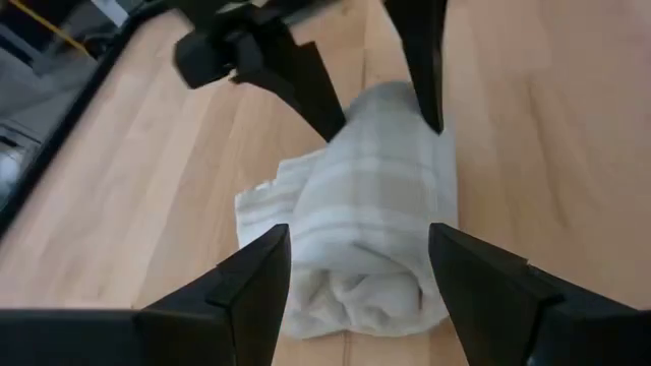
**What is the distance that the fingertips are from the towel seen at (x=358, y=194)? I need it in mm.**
Estimated at 48 mm.

